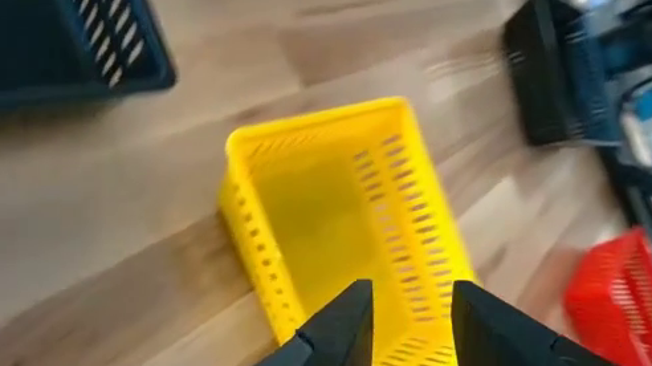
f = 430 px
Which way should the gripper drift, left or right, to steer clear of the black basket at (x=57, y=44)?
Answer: Right.
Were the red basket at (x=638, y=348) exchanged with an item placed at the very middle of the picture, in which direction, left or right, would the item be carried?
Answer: Right.
